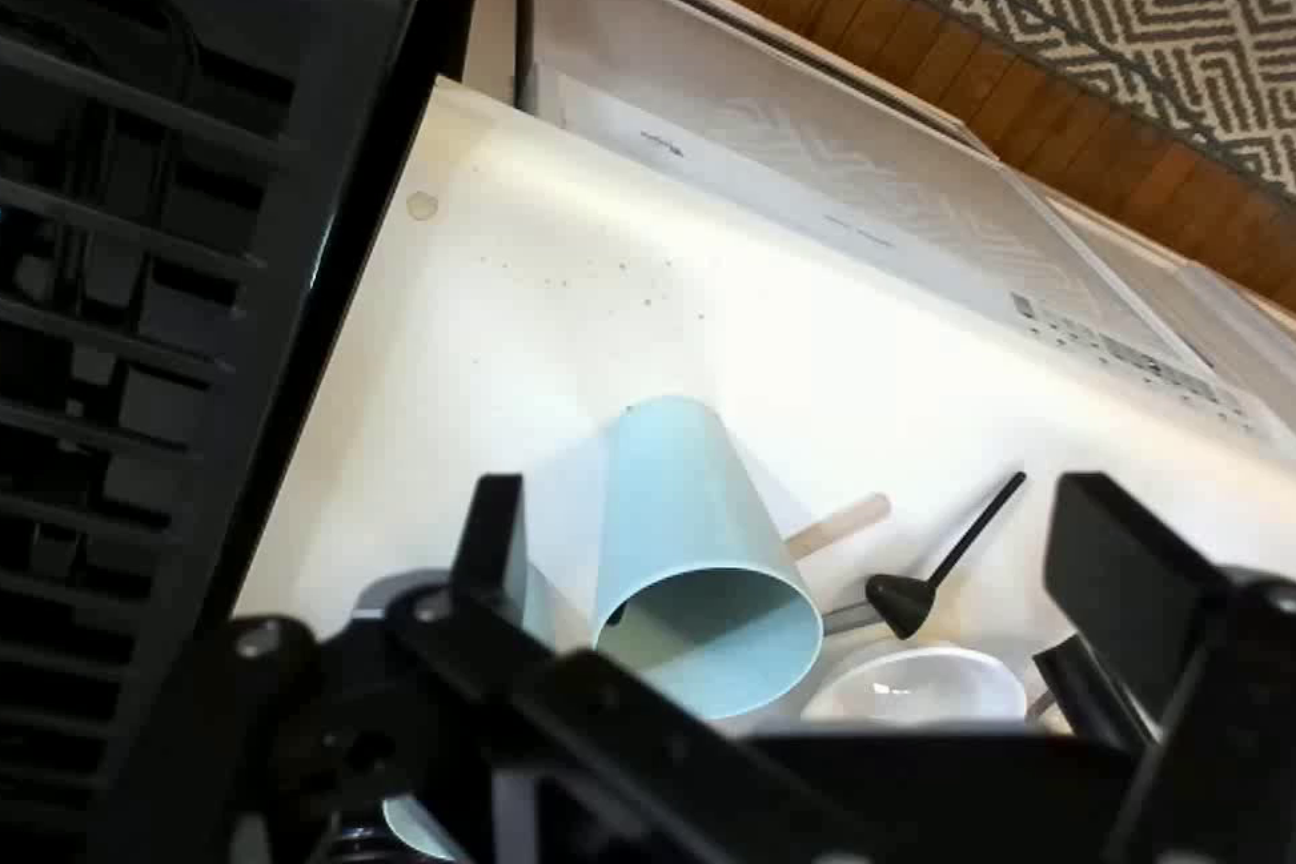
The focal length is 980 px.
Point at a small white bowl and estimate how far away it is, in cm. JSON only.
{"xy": [918, 684], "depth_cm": 59.0}
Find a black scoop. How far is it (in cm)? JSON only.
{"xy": [902, 599], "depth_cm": 52.9}
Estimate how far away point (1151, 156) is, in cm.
143.0
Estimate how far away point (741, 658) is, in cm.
41.2
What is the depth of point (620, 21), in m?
0.78
